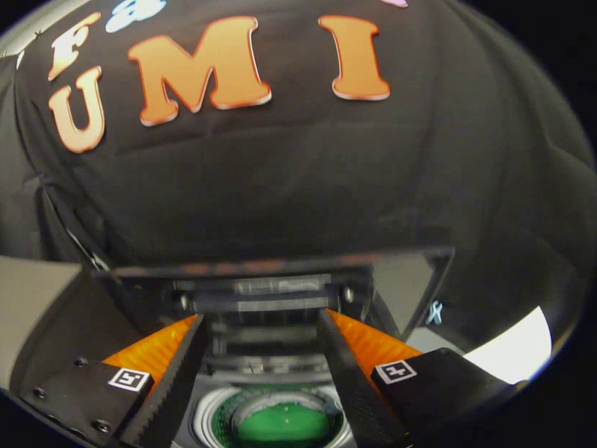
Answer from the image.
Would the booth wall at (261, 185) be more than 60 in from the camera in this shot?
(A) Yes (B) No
B

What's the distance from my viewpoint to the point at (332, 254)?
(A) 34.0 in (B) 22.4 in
A

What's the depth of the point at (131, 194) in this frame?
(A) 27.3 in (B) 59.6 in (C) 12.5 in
A

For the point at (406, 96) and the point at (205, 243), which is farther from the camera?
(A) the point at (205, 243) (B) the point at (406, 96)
A

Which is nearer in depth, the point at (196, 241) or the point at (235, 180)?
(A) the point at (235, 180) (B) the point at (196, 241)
A

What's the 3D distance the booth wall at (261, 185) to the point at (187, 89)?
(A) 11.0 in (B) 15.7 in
B

